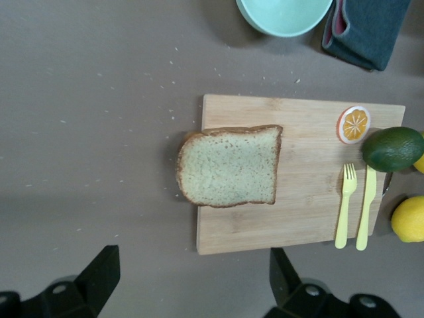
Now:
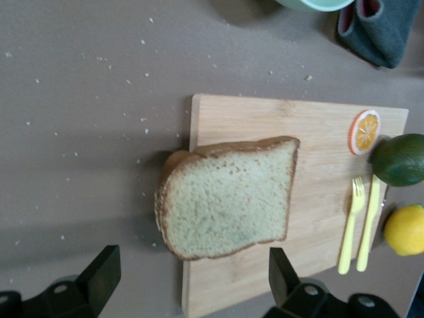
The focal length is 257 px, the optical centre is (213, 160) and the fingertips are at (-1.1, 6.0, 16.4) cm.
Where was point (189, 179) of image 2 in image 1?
[196, 148]
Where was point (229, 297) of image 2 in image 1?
[231, 244]
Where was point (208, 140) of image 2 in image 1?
[212, 125]
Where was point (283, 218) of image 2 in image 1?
[271, 186]
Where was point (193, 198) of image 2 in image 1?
[199, 162]
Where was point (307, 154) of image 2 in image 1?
[295, 140]
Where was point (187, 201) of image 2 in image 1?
[195, 163]
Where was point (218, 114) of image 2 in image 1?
[219, 108]
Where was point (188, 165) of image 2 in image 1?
[195, 139]
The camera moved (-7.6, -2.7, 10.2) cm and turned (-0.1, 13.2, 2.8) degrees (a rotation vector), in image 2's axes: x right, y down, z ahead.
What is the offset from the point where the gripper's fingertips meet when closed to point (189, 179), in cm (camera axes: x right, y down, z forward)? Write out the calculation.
In image 1: (196, 148)
Lens distortion: small
With the camera's turn undone = (196, 148) rotated by (0.1, -13.2, -2.8) degrees = (134, 149)
Parallax in x = 134 - 189 = -55 px
Pixels from centre = 134 - 213 = -79 px
Depth = (focal length * move right - pixels from centre * move ahead) / parallax = (257 * (-7.6) - (-79) * 10.2) / (-55) = (-1953.2 - (-805.8)) / (-55) = -1147.4 / (-55) = 20.9 cm
Right of the camera = (x - centre x) * depth / focal length = (189 - 213) * 20.9 / 257 = -2.0 cm
Down from the camera = (y - centre y) * depth / focal length = (179 - 160) * 20.9 / 257 = 1.5 cm
From the fingertips = (right, down, depth) - fingertips = (-2.0, 1.5, 20.9) - (-1.1, 6.0, 16.4) = (-0.9, -4.5, 4.5) cm
Would closing now pinch that exact spot? no
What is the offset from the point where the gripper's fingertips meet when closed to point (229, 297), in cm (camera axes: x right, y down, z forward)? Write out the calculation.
In image 1: (231, 244)
Lens distortion: small
With the camera's turn undone = (231, 244) rotated by (0.1, -13.2, -2.8) degrees = (176, 245)
Parallax in x = 176 - 229 = -53 px
Pixels from centre = 176 - 213 = -37 px
Depth = (focal length * move right - pixels from centre * move ahead) / parallax = (257 * (-7.6) - (-37) * 10.2) / (-53) = (-1953.2 - (-377.4)) / (-53) = -1575.8 / (-53) = 29.7 cm
Right of the camera ≈ 1.8 cm
Down from the camera ≈ 16.1 cm
From the fingertips = (right, down, depth) - fingertips = (1.8, 16.1, 29.7) - (-1.1, 6.0, 16.4) = (2.9, 10.1, 13.3) cm
Would closing now pinch that exact spot? no
